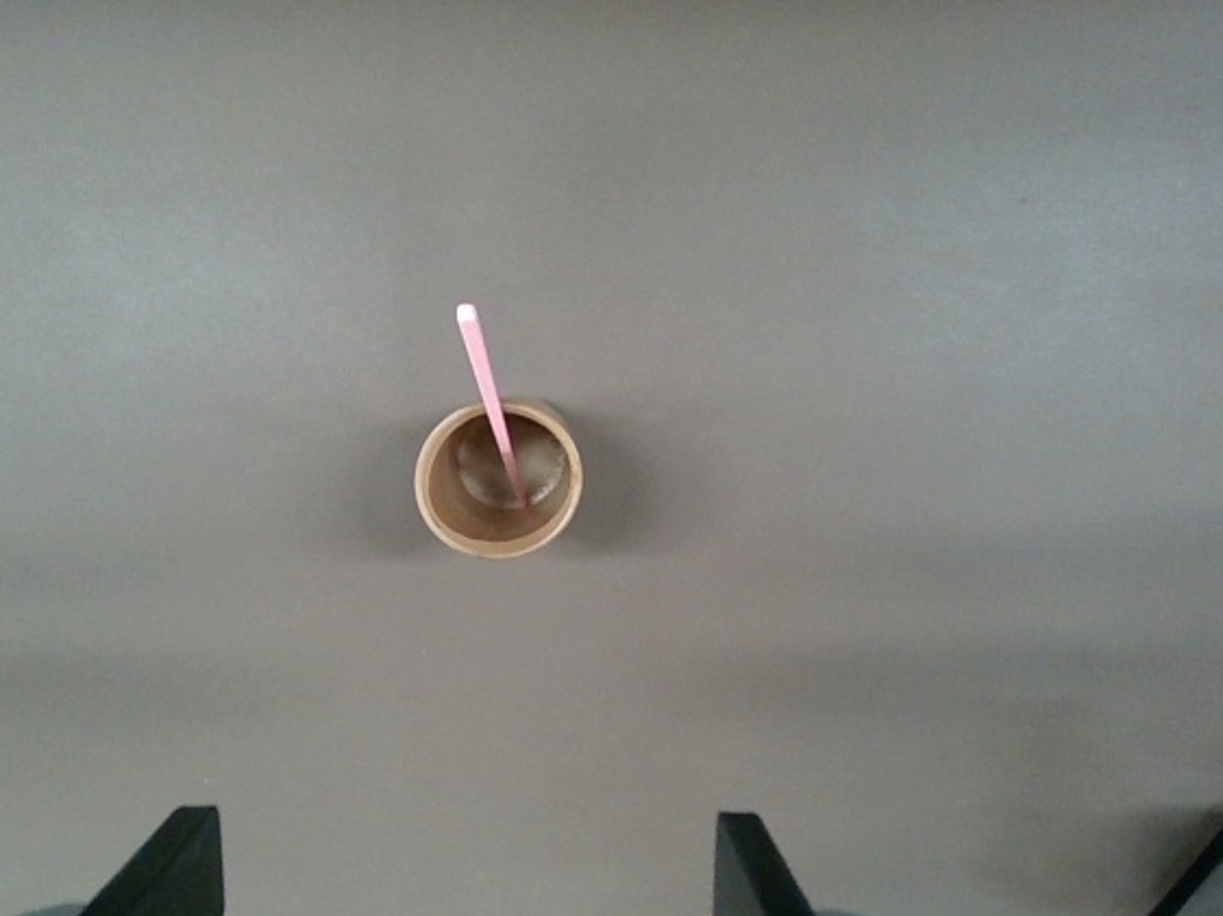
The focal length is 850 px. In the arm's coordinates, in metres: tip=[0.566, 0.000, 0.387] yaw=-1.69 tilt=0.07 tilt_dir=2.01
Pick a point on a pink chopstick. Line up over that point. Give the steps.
Pink chopstick: pixel (492, 403)
Going straight down, the gripper lands at: (544, 526)
Error right in the image ≈ -0.018 m
Error up in the image ≈ 0.080 m
Image right, in the arm's axes = (cos(yaw), sin(yaw)) = (cos(-1.69), sin(-1.69)) = (-0.119, -0.993)
Image up, in the arm's axes = (-sin(yaw), cos(yaw)) = (0.993, -0.119)
Move = error right · image right + error up · image up = -0.018 · (-0.119, -0.993) + 0.080 · (0.993, -0.119) = (0.082, 0.008) m
New position = tip + move = (0.566, 0.000) + (0.082, 0.008) = (0.648, 0.008) m
Length of the move = √(0.082² + 0.008²) = 0.082 m
Lined up before moving (within 0.02 m)? 0.082 ≥ 0.02, so no
